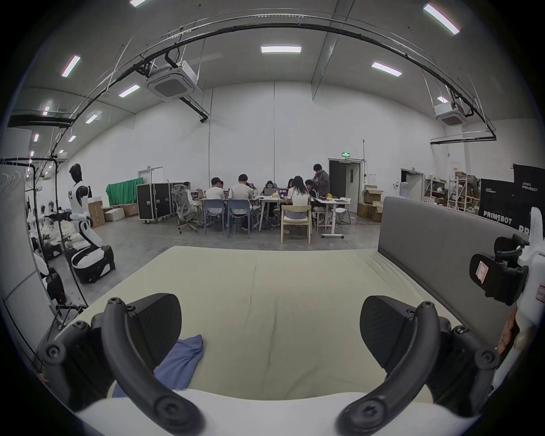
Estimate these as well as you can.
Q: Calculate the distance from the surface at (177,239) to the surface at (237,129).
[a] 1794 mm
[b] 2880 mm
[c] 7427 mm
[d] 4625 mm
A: [d] 4625 mm
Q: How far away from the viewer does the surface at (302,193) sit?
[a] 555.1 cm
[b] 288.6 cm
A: [b] 288.6 cm
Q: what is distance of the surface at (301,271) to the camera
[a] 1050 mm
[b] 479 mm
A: [a] 1050 mm
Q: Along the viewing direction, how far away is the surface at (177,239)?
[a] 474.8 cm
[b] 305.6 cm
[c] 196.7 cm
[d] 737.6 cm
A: [b] 305.6 cm
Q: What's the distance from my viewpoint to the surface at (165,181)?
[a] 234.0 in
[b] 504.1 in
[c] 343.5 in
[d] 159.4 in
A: [a] 234.0 in
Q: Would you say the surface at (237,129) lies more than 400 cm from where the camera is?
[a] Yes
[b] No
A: [a] Yes
